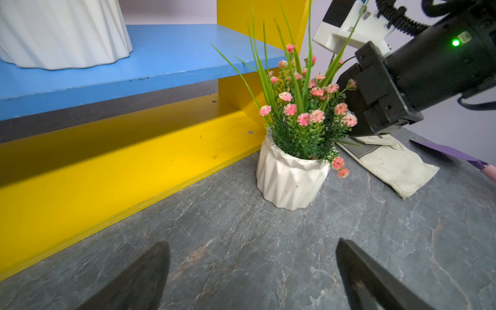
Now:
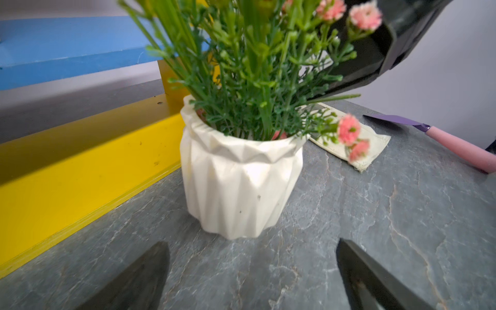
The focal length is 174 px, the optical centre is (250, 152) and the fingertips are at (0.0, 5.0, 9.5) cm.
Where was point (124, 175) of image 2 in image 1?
[189, 163]
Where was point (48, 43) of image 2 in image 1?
[164, 55]
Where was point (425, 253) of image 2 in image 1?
[466, 292]
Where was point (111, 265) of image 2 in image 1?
[181, 236]
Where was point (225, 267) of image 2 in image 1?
[272, 259]
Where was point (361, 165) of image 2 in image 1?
[404, 192]
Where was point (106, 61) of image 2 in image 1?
[206, 75]
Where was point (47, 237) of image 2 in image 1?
[137, 203]
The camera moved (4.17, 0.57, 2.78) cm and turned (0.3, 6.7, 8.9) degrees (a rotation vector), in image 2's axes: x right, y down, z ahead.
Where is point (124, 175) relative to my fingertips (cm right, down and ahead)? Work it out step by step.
Match in image 1: (189, 163)
Lens distortion: small
Corrected for the turn = (189, 163) rotated by (-0.3, -6.7, -8.9) degrees = (168, 176)
Parallax in x = 168 − 124 = 44 px
Pixels from centre = 168 − 250 = -82 px
Depth = (focal length × move right − pixels from centre × move ahead) / parallax = (174 × 4.17 − (-82) × 2.78) / 44 = (725.58 − (-227.96)) / 44 = 953.54 / 44 = 21.7 cm
Right of the camera ≈ -15.7 cm
Down from the camera ≈ 2.6 cm
From the fingertips = (right, down, depth) − fingertips = (-15.7, 2.6, 21.7) − (0.0, 5.0, 9.5) = (-15.7, -2.4, 12.2) cm
Between the fingers? no
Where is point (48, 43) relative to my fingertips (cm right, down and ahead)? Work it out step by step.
Match in image 1: (164, 55)
Lens distortion: small
Corrected for the turn = (164, 55) rotated by (-0.3, -6.7, -8.9) degrees = (122, 66)
Parallax in x = 122 − 48 = 74 px
Pixels from centre = 122 − 250 = -128 px
Depth = (focal length × move right − pixels from centre × move ahead) / parallax = (174 × 4.17 − (-128) × 2.78) / 74 = (725.58 − (-355.84)) / 74 = 1081.42 / 74 = 14.6 cm
Right of the camera ≈ -17.0 cm
Down from the camera ≈ -8.6 cm
From the fingertips = (right, down, depth) − fingertips = (-17.0, -8.6, 14.6) − (0.0, 5.0, 9.5) = (-17.0, -13.6, 5.1) cm
Between the fingers? no
